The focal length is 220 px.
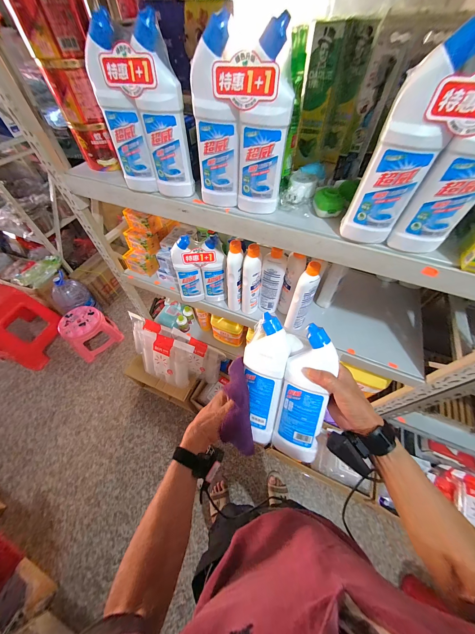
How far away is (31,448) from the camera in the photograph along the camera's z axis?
4.277 feet

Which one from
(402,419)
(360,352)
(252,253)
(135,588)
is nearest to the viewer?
(135,588)

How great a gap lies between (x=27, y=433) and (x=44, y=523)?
0.540 metres

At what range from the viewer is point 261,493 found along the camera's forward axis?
3.867 feet

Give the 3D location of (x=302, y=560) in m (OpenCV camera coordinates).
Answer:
(0.079, 0.296, 0.267)

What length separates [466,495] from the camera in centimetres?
90.7

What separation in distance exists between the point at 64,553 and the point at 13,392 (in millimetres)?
1071

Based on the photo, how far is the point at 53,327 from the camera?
178.8 centimetres

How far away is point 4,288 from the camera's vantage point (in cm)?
148.9

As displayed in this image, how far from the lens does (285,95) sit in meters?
0.320

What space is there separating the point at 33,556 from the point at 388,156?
6.168ft

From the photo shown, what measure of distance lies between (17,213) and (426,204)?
2024 millimetres

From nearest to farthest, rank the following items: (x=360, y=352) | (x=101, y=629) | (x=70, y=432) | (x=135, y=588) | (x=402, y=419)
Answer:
(x=101, y=629)
(x=135, y=588)
(x=360, y=352)
(x=402, y=419)
(x=70, y=432)

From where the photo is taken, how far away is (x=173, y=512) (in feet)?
1.107

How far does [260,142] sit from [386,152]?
188 mm

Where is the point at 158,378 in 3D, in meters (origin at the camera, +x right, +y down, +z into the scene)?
(-0.440, 0.340, 1.221)

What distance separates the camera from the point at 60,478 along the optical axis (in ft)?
3.991

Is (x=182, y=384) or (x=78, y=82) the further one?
(x=182, y=384)

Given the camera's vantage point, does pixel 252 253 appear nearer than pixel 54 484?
Yes

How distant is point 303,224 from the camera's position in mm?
451

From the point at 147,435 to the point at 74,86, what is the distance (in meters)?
1.518

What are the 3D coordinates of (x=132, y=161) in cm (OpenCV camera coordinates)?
(-22.3, -33.1, 46.7)

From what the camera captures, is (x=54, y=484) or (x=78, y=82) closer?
(x=78, y=82)
